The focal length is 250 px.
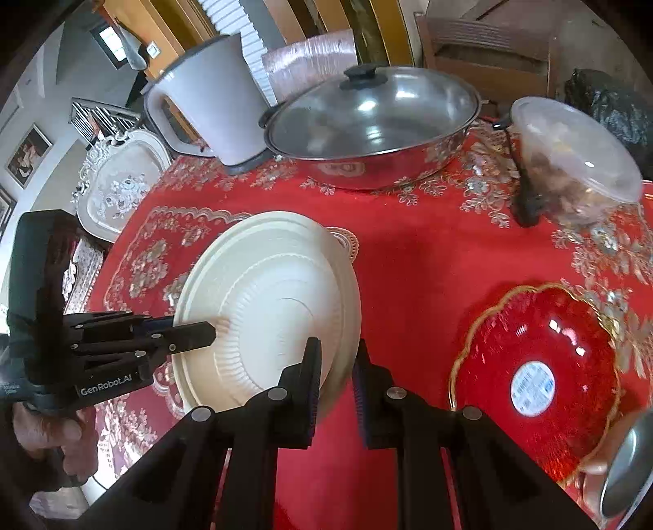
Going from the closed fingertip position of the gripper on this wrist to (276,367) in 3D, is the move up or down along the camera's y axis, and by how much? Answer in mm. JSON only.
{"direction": "down", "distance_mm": 25}

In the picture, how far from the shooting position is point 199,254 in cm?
33.3

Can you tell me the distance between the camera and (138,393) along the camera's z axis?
0.260 meters

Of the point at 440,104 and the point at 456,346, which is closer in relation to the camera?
the point at 456,346

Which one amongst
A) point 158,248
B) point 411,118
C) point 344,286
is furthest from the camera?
point 158,248

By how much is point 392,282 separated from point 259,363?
0.132m

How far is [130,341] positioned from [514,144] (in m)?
0.437

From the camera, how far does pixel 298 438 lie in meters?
0.066

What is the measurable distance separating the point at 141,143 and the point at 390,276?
102.1 cm

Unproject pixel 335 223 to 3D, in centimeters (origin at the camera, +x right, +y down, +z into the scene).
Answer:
(0.3, -6.2, 27.4)

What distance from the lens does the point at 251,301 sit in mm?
190

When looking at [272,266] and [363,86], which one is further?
[363,86]

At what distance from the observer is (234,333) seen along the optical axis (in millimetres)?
184

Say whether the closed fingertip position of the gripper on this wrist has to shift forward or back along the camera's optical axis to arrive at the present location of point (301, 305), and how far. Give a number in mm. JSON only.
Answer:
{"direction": "forward", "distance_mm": 44}

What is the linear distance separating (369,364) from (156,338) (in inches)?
5.15

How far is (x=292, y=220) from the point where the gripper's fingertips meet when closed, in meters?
0.081

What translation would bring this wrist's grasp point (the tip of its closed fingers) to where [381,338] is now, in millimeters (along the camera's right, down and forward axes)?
(40, 12, 73)

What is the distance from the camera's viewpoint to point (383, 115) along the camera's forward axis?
0.305m

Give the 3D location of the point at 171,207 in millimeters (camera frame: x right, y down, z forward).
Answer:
(-356, -160, 456)

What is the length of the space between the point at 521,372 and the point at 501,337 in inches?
1.47

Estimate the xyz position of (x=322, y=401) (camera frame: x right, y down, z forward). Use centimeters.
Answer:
(-0.4, 5.4, 10.2)

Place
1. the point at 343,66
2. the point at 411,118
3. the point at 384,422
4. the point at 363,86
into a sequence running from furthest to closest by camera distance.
the point at 343,66, the point at 411,118, the point at 363,86, the point at 384,422

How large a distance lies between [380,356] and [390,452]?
0.080 meters

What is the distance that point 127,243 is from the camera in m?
0.485

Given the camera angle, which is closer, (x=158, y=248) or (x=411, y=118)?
(x=411, y=118)

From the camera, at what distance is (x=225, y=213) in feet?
1.169

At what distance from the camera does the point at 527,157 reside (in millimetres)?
173
